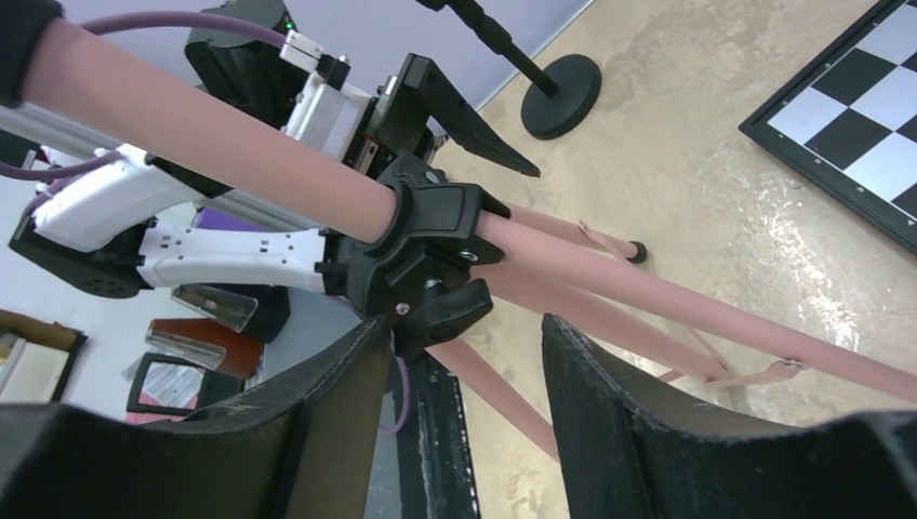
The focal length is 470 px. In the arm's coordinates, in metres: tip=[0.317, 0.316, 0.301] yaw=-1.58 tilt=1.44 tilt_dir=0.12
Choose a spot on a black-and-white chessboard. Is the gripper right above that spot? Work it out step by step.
Black-and-white chessboard: at (835, 123)
Where the gripper would land: (747, 463)
Offset right in the image ≈ 0.132 m
Offset up in the image ≈ 0.205 m
Image right, in the arm's axes = (cos(yaw), sin(yaw)) = (cos(-1.58), sin(-1.58)) = (-0.009, -1.000)
Image up, in the arm's axes = (-sin(yaw), cos(yaw)) = (1.000, -0.009)
Move = offset right · image right + offset up · image up = 0.132 · (-0.009, -1.000) + 0.205 · (1.000, -0.009) = (0.204, -0.134) m
Goal = tip + move = (0.317, 0.316) + (0.204, -0.134) = (0.521, 0.182) m
Length of the move = √(0.204² + (-0.134)²) = 0.244 m
Lined up (within 0.02 m)? 0.244 ≥ 0.02, so no
